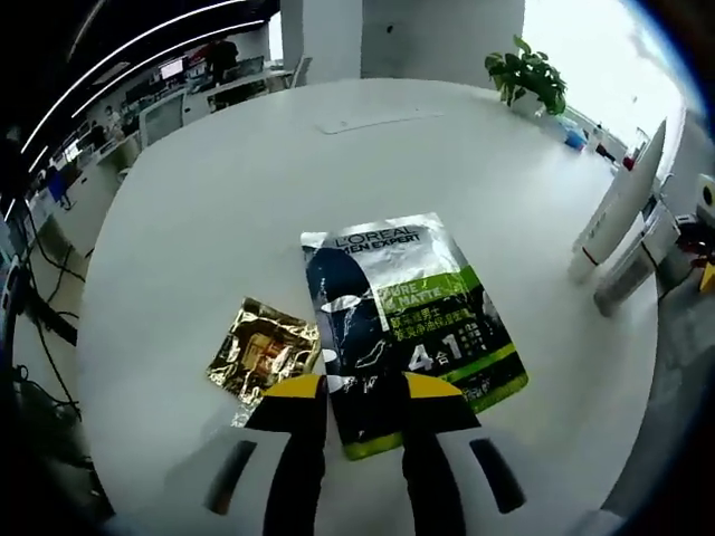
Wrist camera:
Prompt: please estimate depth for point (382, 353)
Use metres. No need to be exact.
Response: Approximately 0.13 metres.

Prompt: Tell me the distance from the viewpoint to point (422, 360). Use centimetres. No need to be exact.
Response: It's 13 centimetres away.

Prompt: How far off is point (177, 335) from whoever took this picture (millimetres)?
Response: About 130 millimetres.

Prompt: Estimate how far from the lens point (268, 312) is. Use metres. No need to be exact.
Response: 0.14 metres from the camera.

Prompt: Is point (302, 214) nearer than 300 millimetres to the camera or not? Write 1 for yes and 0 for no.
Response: 1

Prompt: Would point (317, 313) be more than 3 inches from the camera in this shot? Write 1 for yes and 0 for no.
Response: 1

